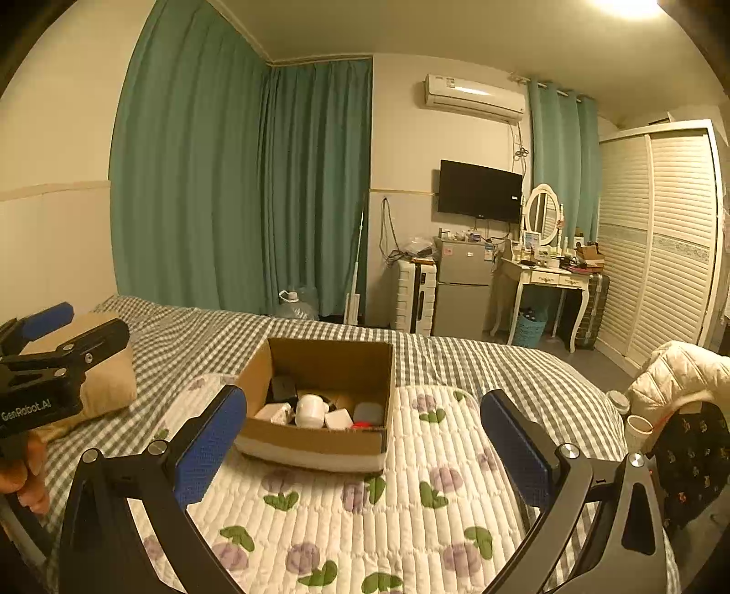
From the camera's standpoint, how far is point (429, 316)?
199.9cm

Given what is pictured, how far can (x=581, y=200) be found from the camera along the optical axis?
1.909 m

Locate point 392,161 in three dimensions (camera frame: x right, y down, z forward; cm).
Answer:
(22.0, -118.8, 207.3)

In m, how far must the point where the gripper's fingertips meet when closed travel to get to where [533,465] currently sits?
0.083

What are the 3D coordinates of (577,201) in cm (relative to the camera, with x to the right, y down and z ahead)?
(194.5, -97.0, 190.4)

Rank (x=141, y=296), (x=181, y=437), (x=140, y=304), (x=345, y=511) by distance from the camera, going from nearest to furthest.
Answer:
(x=181, y=437) → (x=345, y=511) → (x=140, y=304) → (x=141, y=296)

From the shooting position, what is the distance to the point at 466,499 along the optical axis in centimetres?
27.8

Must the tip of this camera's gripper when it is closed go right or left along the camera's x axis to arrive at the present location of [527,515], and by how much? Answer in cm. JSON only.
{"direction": "right", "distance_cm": 19.6}

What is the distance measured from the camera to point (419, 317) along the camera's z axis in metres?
2.005

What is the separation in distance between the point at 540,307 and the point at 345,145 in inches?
85.44

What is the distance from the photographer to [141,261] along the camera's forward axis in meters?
0.975

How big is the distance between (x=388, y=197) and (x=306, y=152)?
811 millimetres

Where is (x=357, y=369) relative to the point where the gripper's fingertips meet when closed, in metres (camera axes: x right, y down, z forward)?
(-0.013, 0.070, 0.348)

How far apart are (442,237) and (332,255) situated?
93.6cm

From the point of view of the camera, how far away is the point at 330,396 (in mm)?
479

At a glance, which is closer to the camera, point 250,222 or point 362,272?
point 250,222

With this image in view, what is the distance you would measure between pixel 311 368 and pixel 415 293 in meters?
1.540

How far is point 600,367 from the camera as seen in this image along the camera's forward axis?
1654mm

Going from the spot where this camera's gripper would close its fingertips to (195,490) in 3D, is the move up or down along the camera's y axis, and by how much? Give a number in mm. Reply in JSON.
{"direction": "down", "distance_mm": 17}

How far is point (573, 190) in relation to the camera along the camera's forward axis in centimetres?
188.4

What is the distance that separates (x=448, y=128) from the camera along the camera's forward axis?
192.8 cm

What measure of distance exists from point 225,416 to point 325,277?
236.4 centimetres

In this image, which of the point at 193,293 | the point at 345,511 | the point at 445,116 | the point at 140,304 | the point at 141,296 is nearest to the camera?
the point at 345,511

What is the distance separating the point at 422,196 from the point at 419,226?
0.257 meters

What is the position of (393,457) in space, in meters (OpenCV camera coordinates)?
(0.042, 0.217, 0.366)
